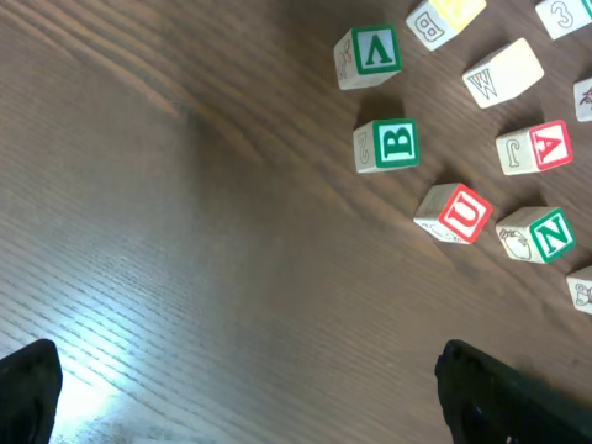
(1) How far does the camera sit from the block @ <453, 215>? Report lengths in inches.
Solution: 10in
